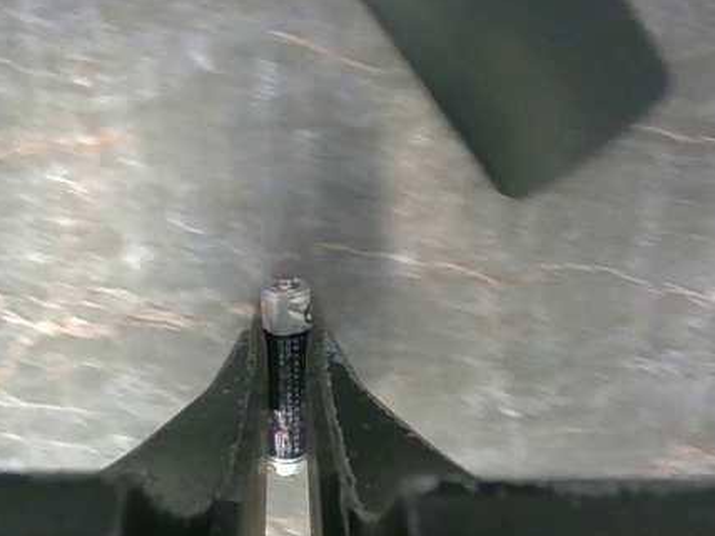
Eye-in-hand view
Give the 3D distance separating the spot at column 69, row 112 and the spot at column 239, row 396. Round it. 7 cm.
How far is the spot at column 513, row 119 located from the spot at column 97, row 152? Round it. 8 cm.
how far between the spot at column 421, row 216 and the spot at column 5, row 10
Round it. 9 cm.
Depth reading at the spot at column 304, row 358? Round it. 13 cm.
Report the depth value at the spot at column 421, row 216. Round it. 15 cm.
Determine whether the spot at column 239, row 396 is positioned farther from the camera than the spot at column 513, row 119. No.
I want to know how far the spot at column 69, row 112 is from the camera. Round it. 14 cm.
